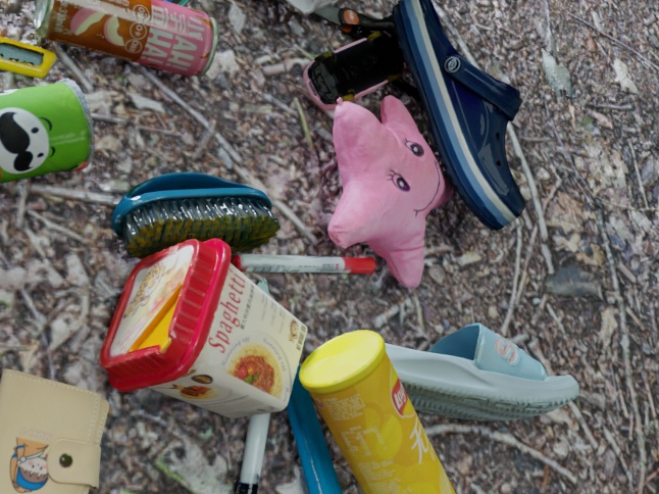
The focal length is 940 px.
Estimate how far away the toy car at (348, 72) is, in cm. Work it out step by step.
Edge pixels: (306, 91), (400, 47)
Actual size parallel to the image plane ~ 10.2 cm
Apparent size = sqrt((400 - 306)**2 + (91 - 47)**2) = 104 px
Depth = focal length * actual size / apparent size = 940 * 10.2 / 104 = 92.2 cm
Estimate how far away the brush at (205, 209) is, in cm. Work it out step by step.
Edge pixels: (113, 230), (278, 219)
Actual size parallel to the image plane ~ 13.8 cm
Apparent size = sqrt((278 - 113)**2 + (230 - 219)**2) = 165 px
Depth = focal length * actual size / apparent size = 940 * 13.8 / 165 = 78.6 cm
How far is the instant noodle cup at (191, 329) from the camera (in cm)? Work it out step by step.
Edge pixels: (118, 303), (304, 347)
Actual size parallel to the image plane ~ 14.8 cm
Apparent size = sqrt((304 - 118)**2 + (347 - 303)**2) = 191 px
Depth = focal length * actual size / apparent size = 940 * 14.8 / 191 = 72.8 cm
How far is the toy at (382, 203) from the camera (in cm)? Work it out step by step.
Edge pixels: (401, 101), (392, 276)
Actual size parallel to the image plane ~ 16.3 cm
Apparent size = sqrt((401 - 392)**2 + (276 - 101)**2) = 175 px
Depth = focal length * actual size / apparent size = 940 * 16.3 / 175 = 87.6 cm
